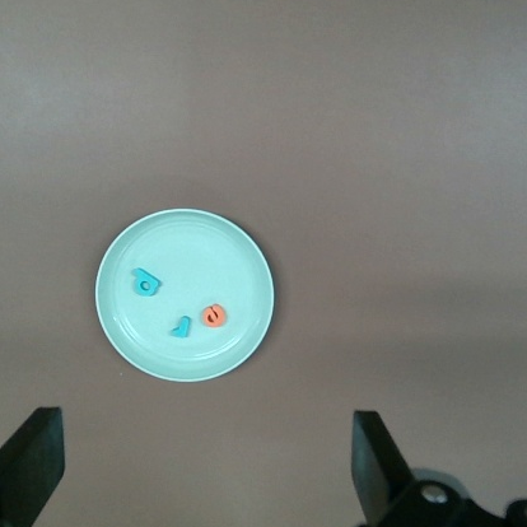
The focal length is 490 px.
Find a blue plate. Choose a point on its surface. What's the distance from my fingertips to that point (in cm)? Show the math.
Where the fingertips would meet: at (212, 421), depth ≈ 16.4 cm
Blue plate: at (178, 262), depth ≈ 56.4 cm
Ahead = object depth - fingertip depth = 56.4 - 16.4 = 40.0 cm
Right of the fingertips ≈ -6.5 cm
Down from the fingertips ≈ -3.7 cm
Total distance = sqrt(ahead^2 + right^2 + down^2) = sqrt(40.0^2 + (-6.5)^2 + (-3.7)^2) = 40.7 cm
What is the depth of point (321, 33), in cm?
52.8
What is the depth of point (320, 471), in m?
0.601
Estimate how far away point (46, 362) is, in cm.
59.1
